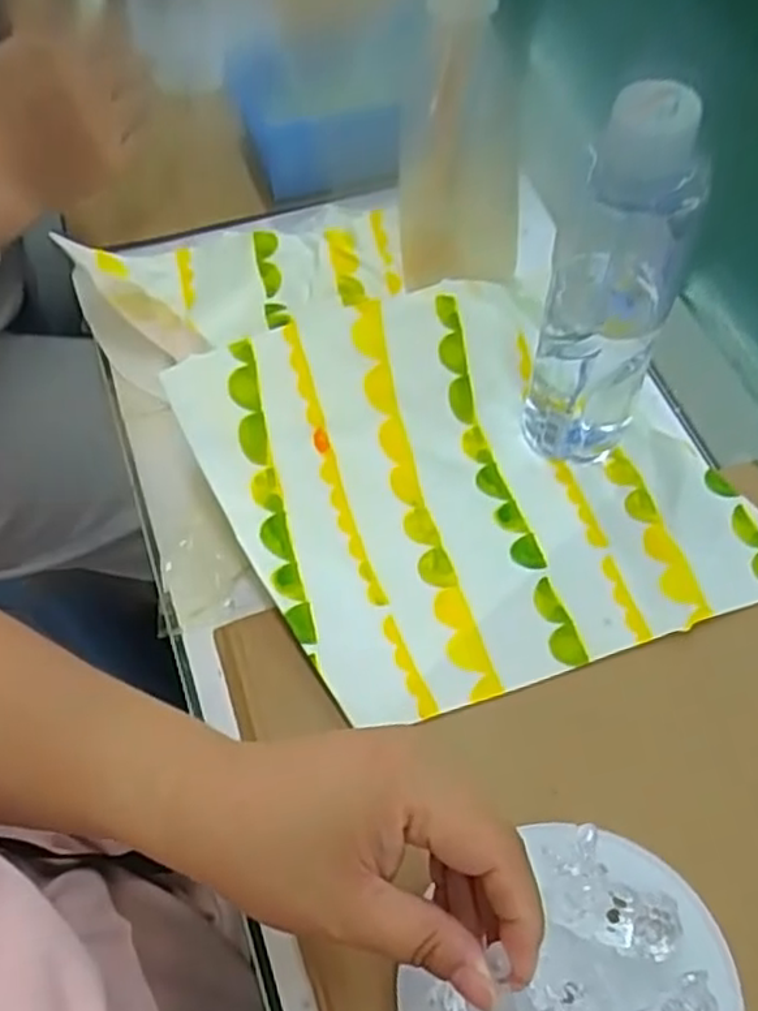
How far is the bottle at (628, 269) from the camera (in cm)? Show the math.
Edge pixels: (672, 79), (567, 461)
Real size ≈ 18.0 cm
Size in the image = √((672 − 567)² + (461 − 79)²) = 396 px
Focal length ≈ 840 px
Distance = focal length × real size ÷ size in the image = 840 × 18.0 ÷ 396 = 38.2 cm
